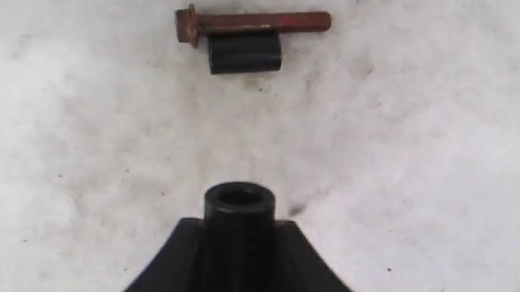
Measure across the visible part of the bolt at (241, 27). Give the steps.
Actual span ≈ 7.5 cm
Edge pixels: (176, 24), (301, 31)
Span in the image = √((301 - 176)² + (31 - 24)²) = 125 px
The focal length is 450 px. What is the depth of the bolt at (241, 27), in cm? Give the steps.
Depth = focal length × actual span / span in the image = 450 × 7.5 / 125 = 27.0 cm
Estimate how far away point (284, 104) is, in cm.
27.6
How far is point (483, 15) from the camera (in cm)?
27.7
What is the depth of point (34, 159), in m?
0.274
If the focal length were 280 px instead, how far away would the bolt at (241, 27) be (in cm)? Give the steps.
Depth = focal length × actual span / span in the image = 280 × 7.5 / 125 = 16.8 cm
